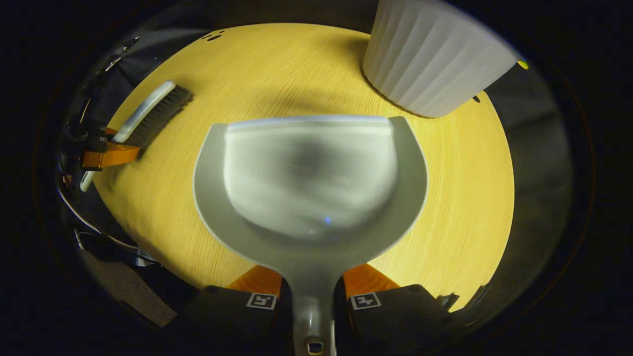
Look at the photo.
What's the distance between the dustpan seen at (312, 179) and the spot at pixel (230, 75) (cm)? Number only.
25
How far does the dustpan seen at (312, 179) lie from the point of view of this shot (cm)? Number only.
16
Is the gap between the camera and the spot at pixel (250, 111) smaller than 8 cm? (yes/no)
No
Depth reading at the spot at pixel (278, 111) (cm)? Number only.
20
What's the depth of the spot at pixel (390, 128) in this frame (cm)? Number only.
16
